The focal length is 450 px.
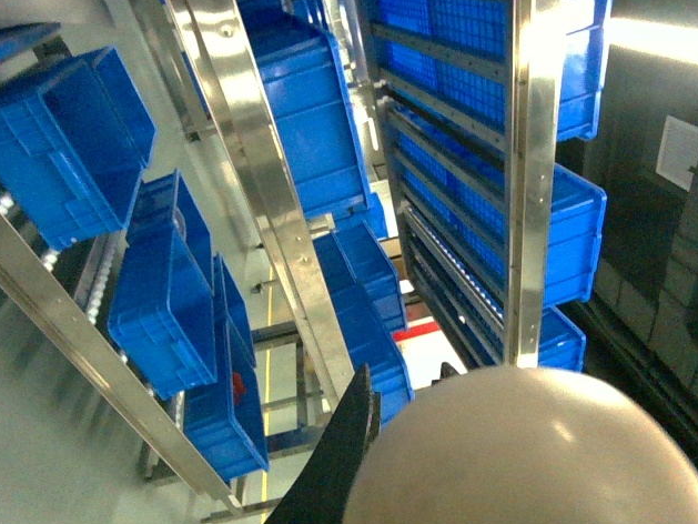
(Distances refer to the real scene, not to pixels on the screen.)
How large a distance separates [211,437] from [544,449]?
1.488 meters

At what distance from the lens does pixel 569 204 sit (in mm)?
1024

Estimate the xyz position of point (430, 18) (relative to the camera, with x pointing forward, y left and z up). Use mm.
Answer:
(1325, -240, 723)

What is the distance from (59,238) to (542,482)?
1.115 metres

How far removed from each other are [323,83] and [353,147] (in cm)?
14.5

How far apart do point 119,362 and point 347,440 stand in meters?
1.195

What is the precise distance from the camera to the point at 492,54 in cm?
116.3

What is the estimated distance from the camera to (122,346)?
1.196 metres

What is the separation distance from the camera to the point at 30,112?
0.810m

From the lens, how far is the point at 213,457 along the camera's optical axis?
1469 mm

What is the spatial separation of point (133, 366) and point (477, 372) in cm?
124.6

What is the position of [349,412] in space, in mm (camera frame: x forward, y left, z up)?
(89, 0, -30)

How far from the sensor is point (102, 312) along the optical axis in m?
1.075

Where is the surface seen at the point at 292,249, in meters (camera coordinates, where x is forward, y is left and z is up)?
(1.032, 0.130, 0.029)

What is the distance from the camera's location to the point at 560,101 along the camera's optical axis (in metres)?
0.962

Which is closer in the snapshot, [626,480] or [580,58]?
[626,480]

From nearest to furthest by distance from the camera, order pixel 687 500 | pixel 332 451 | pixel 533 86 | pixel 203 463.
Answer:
pixel 687 500, pixel 332 451, pixel 533 86, pixel 203 463

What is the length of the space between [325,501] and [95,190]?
102.2 centimetres

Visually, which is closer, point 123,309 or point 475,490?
point 475,490

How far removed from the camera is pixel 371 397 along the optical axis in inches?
3.66

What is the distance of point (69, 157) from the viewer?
2.829ft

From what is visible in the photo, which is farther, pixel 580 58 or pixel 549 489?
pixel 580 58

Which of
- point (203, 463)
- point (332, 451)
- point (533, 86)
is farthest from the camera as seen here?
point (203, 463)
